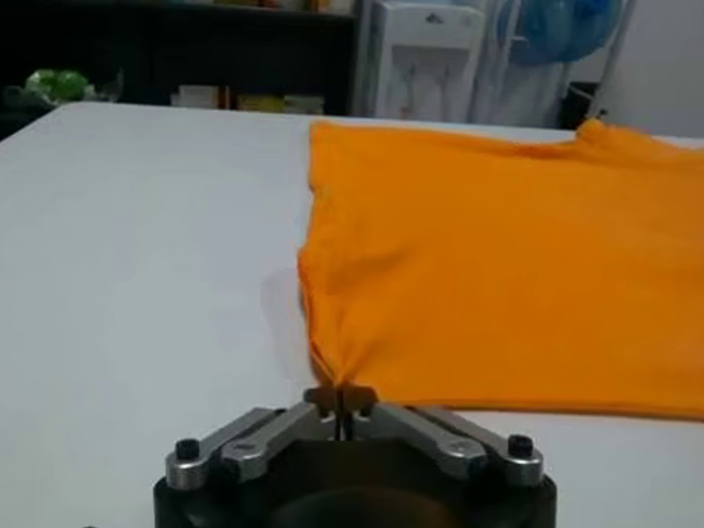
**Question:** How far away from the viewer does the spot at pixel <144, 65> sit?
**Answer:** The camera is 176.3 centimetres from the spot at pixel <144, 65>.

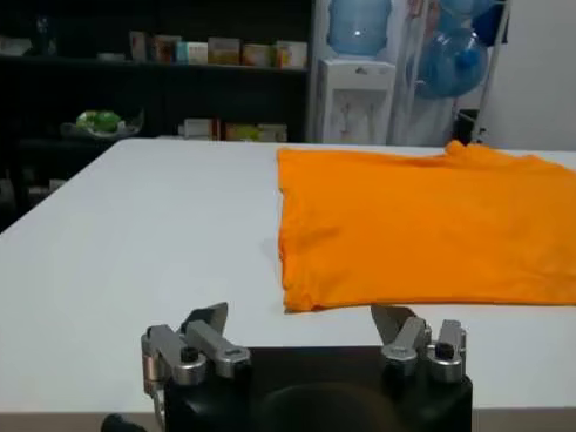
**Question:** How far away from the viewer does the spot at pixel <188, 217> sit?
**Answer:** The camera is 46.8 centimetres from the spot at pixel <188, 217>.

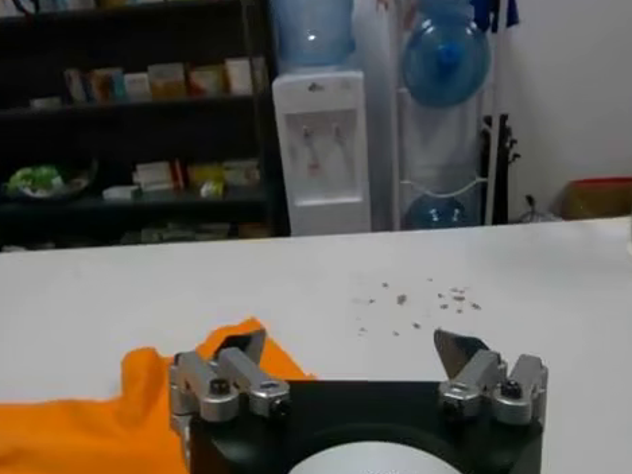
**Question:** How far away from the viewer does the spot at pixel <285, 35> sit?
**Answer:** The camera is 145.4 centimetres from the spot at pixel <285, 35>.

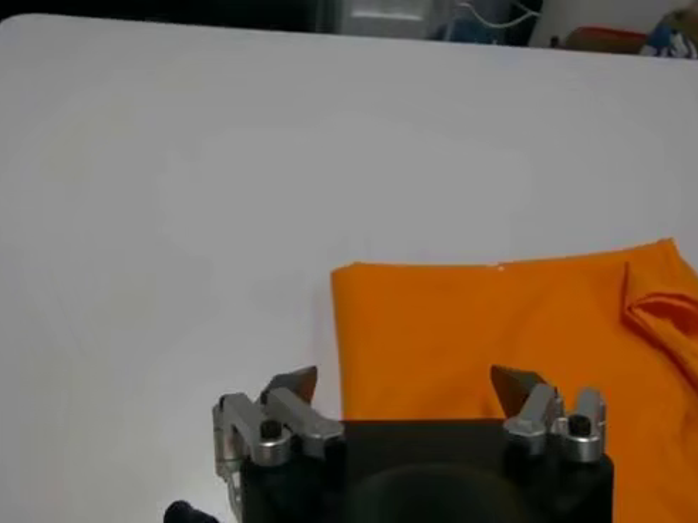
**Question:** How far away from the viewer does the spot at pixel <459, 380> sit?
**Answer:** The camera is 26.8 centimetres from the spot at pixel <459, 380>.

